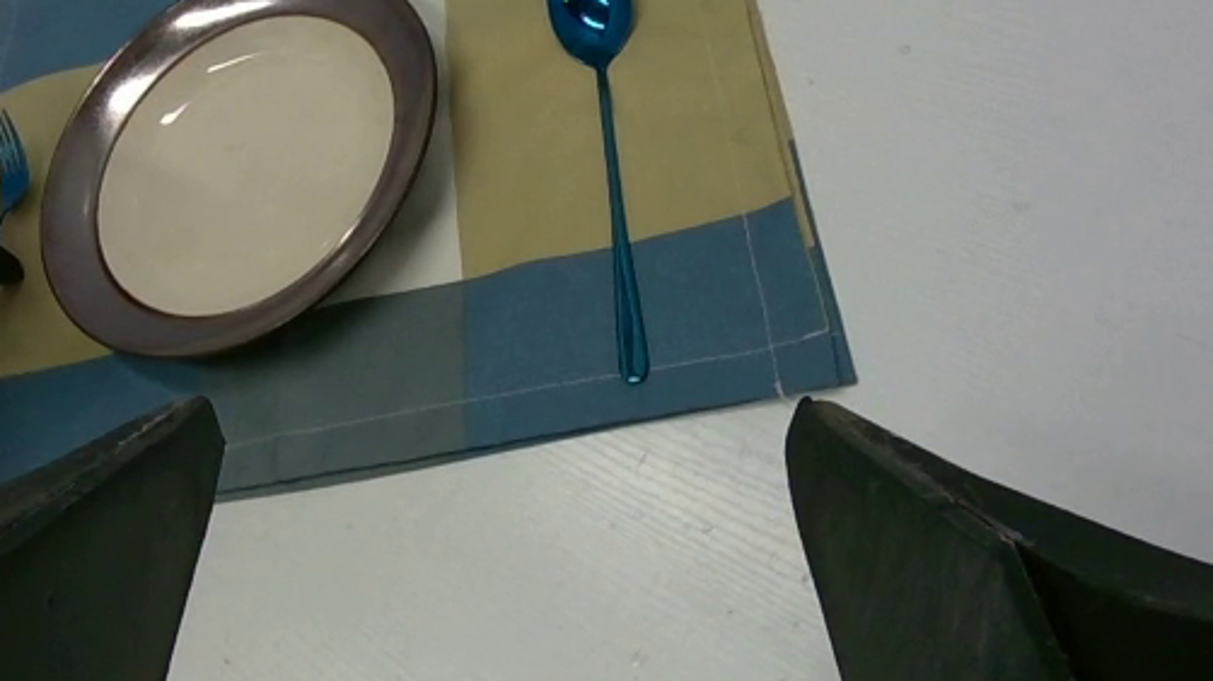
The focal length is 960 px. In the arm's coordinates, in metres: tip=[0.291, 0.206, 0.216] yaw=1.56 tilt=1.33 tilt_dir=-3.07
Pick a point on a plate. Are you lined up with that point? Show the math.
Plate: at (240, 155)
Where the gripper would land, going straight down: (709, 600)
Error right in the image ≈ -0.213 m
Error up in the image ≈ 0.224 m
Image right, in the arm's axes = (cos(yaw), sin(yaw)) = (cos(1.56), sin(1.56)) = (0.011, 1.000)
Image up, in the arm's axes = (-sin(yaw), cos(yaw)) = (-1.000, 0.011)
Move = error right · image right + error up · image up = -0.213 · (0.011, 1.000) + 0.224 · (-1.000, 0.011) = (-0.226, -0.211) m
Goal = tip + move = (0.291, 0.206) + (-0.226, -0.211) = (0.065, -0.005) m
Length of the move = √((-0.226)² + (-0.211)²) = 0.309 m
Lined up (within 0.02 m)? 0.309 ≥ 0.02, so no
